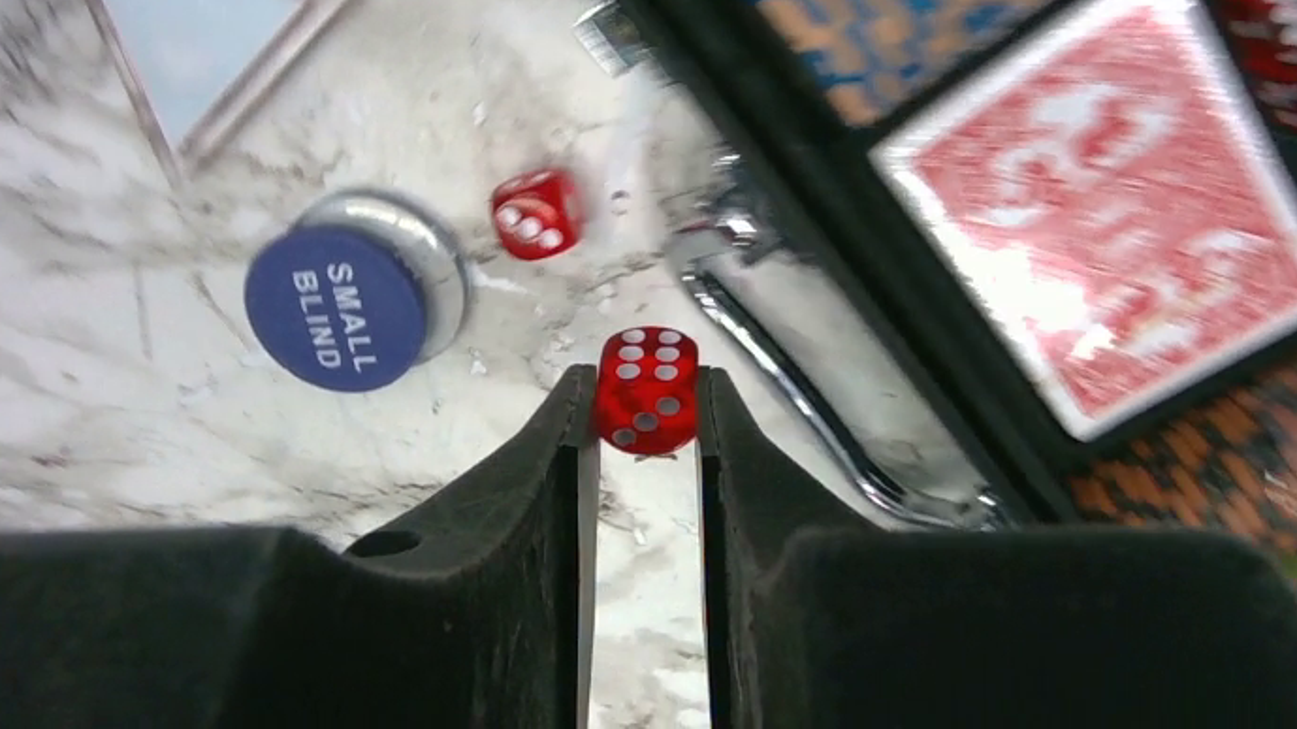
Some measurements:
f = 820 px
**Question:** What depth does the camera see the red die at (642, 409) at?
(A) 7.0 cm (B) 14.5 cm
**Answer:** B

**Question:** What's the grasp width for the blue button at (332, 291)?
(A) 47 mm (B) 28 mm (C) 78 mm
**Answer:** A

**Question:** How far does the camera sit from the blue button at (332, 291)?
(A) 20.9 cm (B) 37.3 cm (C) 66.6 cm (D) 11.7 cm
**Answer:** A

